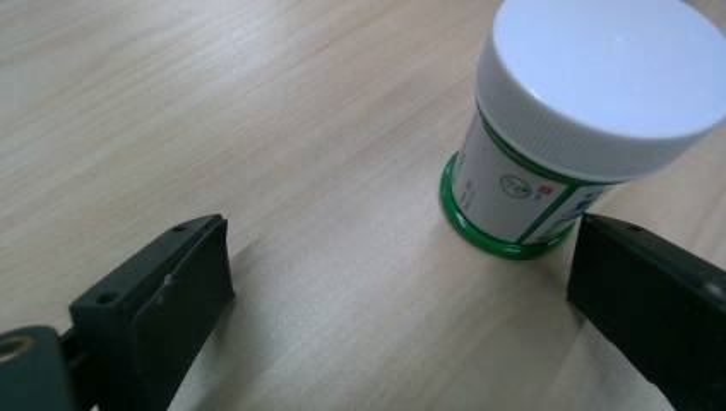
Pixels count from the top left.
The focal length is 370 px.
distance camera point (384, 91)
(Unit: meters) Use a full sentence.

Relative to the camera, point (384, 91) sits at a depth of 0.131 meters.

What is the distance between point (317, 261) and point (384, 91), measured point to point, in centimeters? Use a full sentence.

The distance of point (317, 261) from point (384, 91) is about 6.5 centimeters.

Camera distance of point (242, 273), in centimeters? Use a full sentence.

From where the picture was taken, point (242, 273) is about 10.3 centimeters away.

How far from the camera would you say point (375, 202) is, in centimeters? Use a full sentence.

The range from the camera to point (375, 202) is 11.3 centimeters.

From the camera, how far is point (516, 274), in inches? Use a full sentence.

Point (516, 274) is at a depth of 4.1 inches.

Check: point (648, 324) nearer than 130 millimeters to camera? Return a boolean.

true

